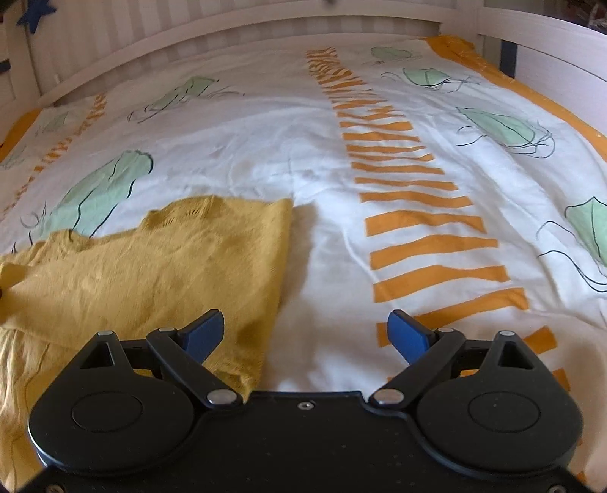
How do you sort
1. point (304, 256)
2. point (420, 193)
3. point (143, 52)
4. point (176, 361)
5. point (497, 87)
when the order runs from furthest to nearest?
point (143, 52)
point (497, 87)
point (420, 193)
point (304, 256)
point (176, 361)

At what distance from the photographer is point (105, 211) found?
0.283m

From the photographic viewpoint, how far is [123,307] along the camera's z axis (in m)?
0.167

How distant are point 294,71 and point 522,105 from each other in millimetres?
559

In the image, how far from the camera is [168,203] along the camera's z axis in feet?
0.856

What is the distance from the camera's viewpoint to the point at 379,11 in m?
0.690

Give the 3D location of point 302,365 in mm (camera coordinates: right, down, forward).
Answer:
(-3, 61, 140)

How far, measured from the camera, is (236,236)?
0.206m

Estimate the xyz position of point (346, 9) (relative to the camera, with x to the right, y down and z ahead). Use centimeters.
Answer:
(13.2, -81.0, 69.4)

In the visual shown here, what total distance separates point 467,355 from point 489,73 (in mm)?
749

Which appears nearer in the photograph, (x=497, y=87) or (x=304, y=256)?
(x=304, y=256)

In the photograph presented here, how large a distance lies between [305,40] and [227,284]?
3.127ft

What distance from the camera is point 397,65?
0.577m

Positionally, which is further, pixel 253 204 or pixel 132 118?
pixel 132 118

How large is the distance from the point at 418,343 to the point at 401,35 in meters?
1.063

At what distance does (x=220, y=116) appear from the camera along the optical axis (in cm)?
42.5

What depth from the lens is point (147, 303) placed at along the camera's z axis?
6.66 inches
